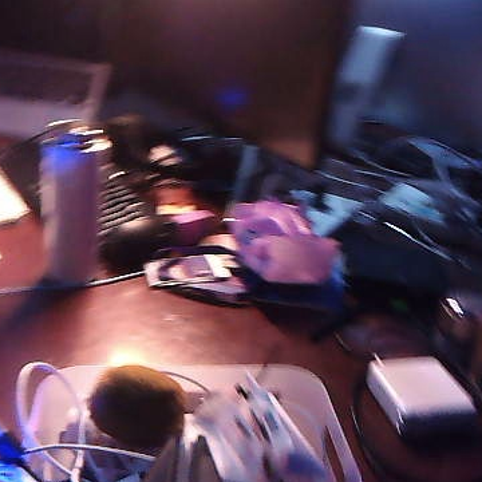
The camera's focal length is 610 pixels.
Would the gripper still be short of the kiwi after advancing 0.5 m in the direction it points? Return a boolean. false
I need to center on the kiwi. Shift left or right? left
